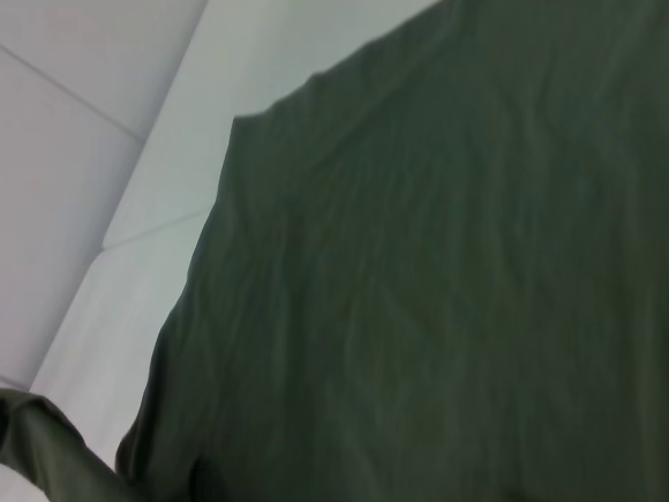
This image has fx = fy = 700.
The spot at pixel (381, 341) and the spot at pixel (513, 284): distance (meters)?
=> Approximately 0.098 meters.
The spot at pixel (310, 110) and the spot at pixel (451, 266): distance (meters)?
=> Approximately 0.308 meters.
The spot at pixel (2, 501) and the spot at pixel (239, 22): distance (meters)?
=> Approximately 0.685 meters.
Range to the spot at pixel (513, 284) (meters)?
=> Approximately 0.382 meters.
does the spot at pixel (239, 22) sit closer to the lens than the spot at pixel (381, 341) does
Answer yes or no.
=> No.
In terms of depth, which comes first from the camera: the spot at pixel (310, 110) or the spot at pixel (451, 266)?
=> The spot at pixel (451, 266).
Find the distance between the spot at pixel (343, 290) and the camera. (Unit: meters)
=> Approximately 0.496 meters.
